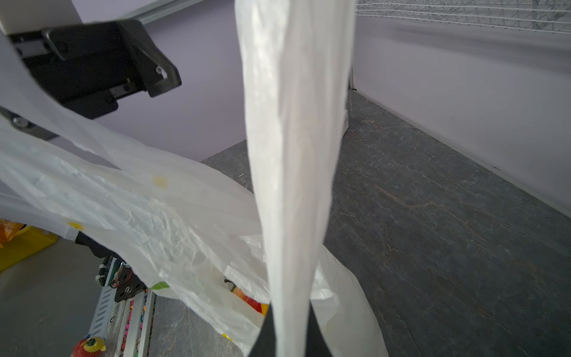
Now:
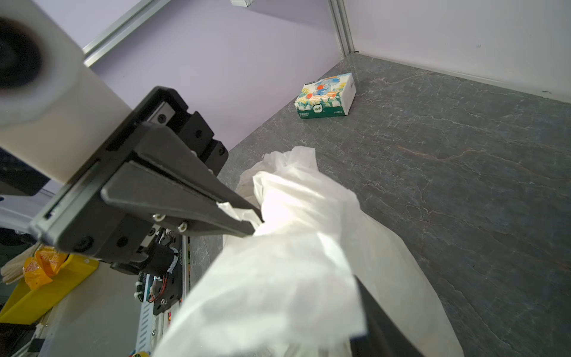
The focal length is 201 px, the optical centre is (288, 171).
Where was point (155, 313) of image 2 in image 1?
[117, 300]
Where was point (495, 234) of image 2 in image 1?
[439, 278]
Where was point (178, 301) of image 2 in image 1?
[144, 291]
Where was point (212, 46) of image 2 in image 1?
[225, 52]
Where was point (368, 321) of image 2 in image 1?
on the gripper
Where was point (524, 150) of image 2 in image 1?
[472, 212]
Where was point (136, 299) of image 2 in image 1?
[97, 282]
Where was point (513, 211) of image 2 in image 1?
[455, 262]
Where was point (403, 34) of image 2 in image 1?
[396, 88]
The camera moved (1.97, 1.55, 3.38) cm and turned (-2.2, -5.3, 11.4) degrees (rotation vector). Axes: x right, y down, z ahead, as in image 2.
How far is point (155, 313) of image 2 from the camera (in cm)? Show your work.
Match in image 1: (117, 300)
Lens distortion: small, but non-square pixels can throw off triangulation
Estimated depth ≈ 42.9 cm
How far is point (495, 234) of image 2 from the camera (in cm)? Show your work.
Match in image 1: (439, 278)
Lens distortion: small, but non-square pixels can throw off triangulation
Estimated depth ≈ 25.1 cm
